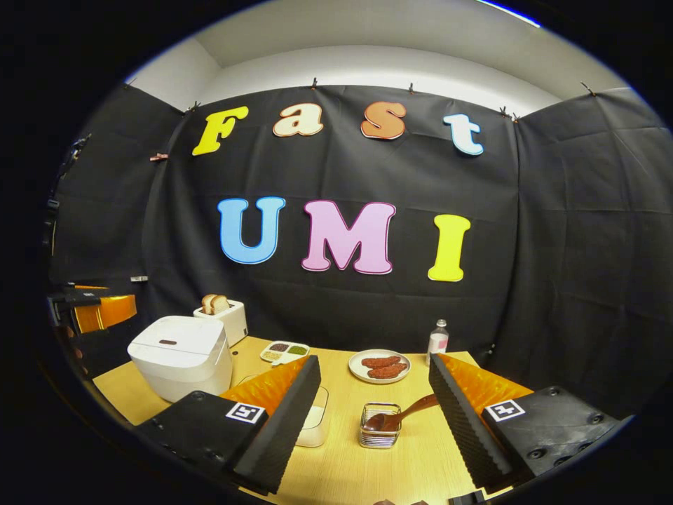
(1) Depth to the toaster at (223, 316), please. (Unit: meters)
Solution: Roughly 0.716 m
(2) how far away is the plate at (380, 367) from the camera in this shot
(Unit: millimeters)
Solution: Roughly 638 mm
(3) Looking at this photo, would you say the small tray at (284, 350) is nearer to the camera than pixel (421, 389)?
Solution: No
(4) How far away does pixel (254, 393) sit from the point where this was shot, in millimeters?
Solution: Roughly 90 mm
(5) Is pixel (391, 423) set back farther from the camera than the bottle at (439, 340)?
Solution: No
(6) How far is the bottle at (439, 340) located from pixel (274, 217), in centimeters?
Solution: Roughly 79.3 cm
